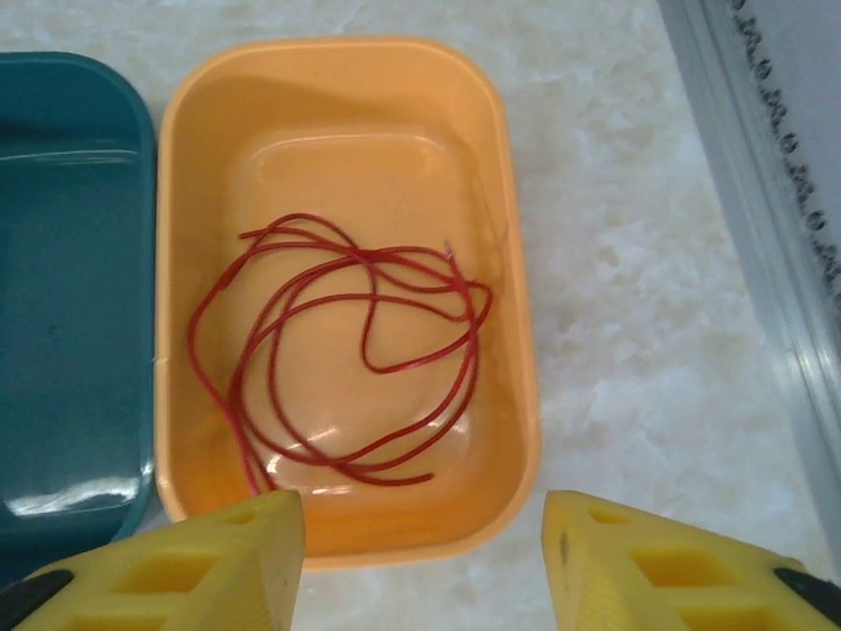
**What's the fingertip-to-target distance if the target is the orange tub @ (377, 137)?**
The orange tub @ (377, 137) lies roughly 261mm from the fingertips.

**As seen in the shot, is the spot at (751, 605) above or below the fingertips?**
In the shot, the spot at (751, 605) is below the fingertips.

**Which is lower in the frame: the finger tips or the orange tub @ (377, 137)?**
The finger tips are lower in the frame.

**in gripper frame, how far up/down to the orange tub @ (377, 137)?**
The gripper's vertical error to the orange tub @ (377, 137), expressed in its own frame, is 37mm up.

